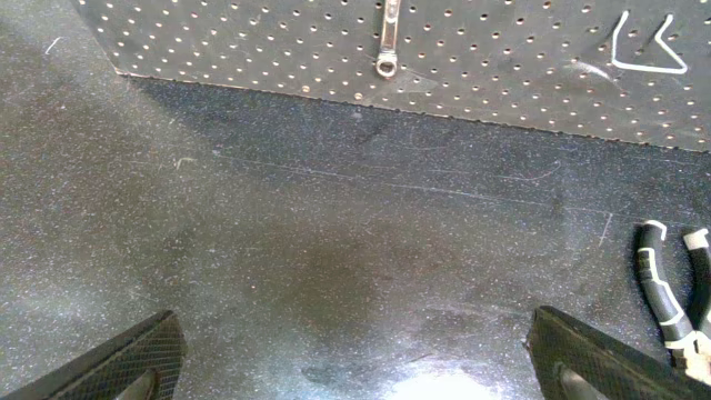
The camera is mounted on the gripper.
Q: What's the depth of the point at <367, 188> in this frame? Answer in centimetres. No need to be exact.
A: 33 centimetres
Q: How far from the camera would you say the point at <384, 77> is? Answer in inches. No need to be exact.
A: 13 inches
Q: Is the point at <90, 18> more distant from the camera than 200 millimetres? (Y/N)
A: Y
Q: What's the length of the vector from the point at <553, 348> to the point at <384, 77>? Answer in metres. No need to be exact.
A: 0.28 metres
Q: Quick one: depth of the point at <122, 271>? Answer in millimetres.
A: 304 millimetres
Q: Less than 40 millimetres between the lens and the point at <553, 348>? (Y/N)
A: N
